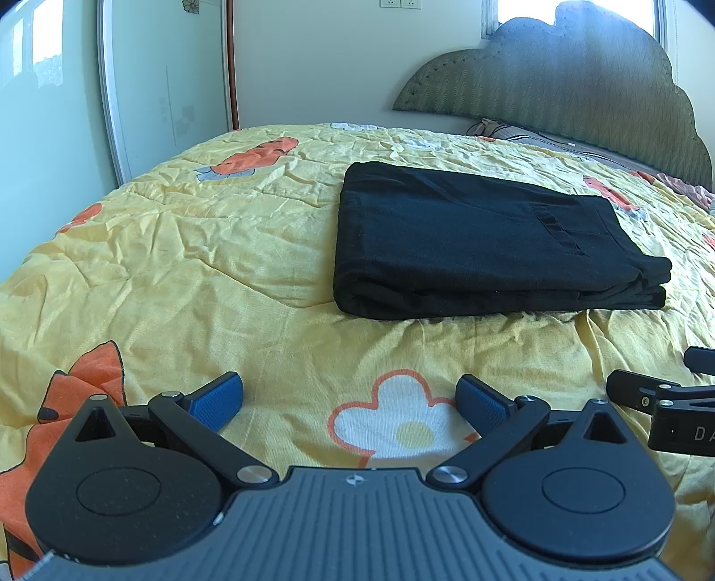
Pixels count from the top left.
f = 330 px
The point at 521,129 sits 42 in from the camera.
Comparing how far the point at 237,340 and the point at 397,449 are from the camera, the nearer is the point at 397,449.
The depth at the point at 479,334 is 7 in.
From the viewpoint of this photo, the point at 212,267 is 9 in away.
From where the picture was taken, the point at 579,197 is about 11 in away.
From the lens, the point at 431,72 is about 45 in away.
